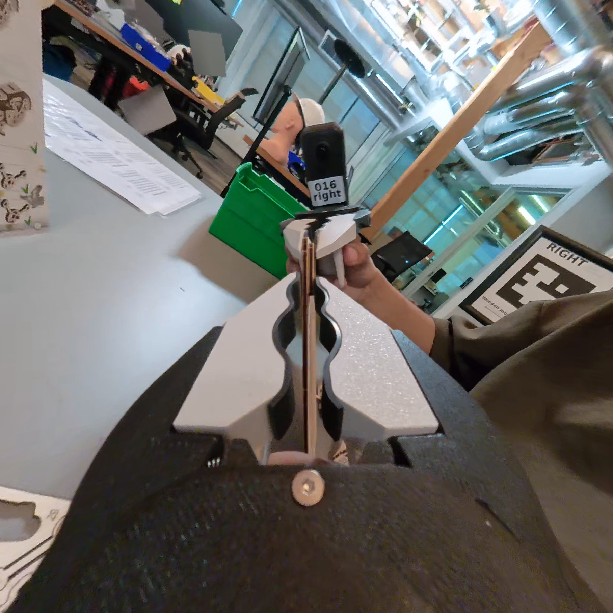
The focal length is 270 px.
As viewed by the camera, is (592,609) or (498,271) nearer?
(592,609)

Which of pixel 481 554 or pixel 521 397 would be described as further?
pixel 521 397

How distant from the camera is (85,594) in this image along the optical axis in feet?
0.132

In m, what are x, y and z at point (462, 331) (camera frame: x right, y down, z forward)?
(0.244, 0.037, 0.419)

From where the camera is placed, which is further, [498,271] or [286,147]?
[286,147]

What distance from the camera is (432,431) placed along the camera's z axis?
6.4 centimetres

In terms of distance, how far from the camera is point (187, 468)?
5.8 centimetres

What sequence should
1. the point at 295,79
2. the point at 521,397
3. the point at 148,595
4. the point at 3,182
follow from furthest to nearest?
the point at 295,79, the point at 521,397, the point at 3,182, the point at 148,595

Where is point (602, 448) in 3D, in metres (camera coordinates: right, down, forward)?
(0.260, 0.123, 0.235)

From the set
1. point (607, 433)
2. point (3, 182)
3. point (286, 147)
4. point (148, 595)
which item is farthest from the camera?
point (286, 147)

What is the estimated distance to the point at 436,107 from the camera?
3.509 meters

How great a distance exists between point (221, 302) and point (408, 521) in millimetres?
286

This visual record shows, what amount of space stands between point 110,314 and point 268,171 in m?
1.744

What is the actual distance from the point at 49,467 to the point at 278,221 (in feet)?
1.181

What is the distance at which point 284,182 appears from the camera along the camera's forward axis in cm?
165.4

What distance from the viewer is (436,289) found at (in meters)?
4.876

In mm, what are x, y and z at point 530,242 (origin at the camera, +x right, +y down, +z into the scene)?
(638, -185, 754)

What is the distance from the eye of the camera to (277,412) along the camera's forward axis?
0.233 ft

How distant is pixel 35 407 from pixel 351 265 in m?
0.251

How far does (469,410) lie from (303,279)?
95mm

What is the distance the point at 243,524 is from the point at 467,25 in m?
4.451

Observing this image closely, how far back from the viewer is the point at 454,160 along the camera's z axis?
15.584 feet

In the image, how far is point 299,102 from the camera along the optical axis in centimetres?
145.0
